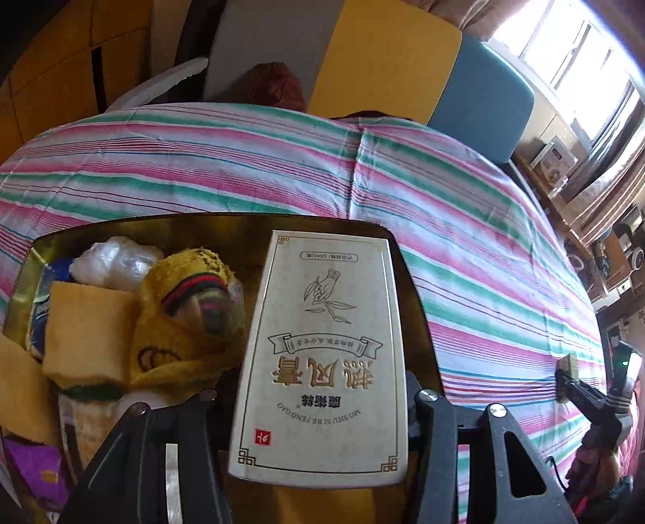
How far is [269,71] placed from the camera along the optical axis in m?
0.53

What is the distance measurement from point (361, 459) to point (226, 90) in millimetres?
929

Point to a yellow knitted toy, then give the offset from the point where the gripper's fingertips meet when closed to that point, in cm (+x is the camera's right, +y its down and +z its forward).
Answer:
[186, 315], offset (-5.5, -2.0, -3.6)

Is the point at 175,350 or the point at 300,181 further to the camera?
the point at 300,181

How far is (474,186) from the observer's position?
0.30 metres

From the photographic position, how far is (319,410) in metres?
0.07

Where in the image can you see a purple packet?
(36, 472)

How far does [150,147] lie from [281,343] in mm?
293

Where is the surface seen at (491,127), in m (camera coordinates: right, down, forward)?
(0.604, -0.533, 0.575)

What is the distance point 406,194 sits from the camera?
270 mm

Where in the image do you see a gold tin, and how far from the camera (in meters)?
(258, 222), 0.140 meters

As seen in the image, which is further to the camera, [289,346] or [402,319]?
[402,319]

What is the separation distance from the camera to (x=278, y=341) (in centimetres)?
8.8

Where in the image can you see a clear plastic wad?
(113,262)

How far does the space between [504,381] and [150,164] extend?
17.55 inches

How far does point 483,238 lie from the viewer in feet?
0.94

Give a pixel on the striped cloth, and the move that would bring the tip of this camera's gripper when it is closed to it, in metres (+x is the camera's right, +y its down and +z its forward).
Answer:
[444,226], offset (0.153, -0.101, 0.135)

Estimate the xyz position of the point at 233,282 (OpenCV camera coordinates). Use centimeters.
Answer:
(-4.1, 0.1, 11.7)

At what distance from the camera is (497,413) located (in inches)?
2.42

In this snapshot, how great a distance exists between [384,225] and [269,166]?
0.13 m

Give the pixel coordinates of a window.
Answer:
(585, 53)

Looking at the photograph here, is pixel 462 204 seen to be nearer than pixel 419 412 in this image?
No

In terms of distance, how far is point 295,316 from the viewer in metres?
0.09
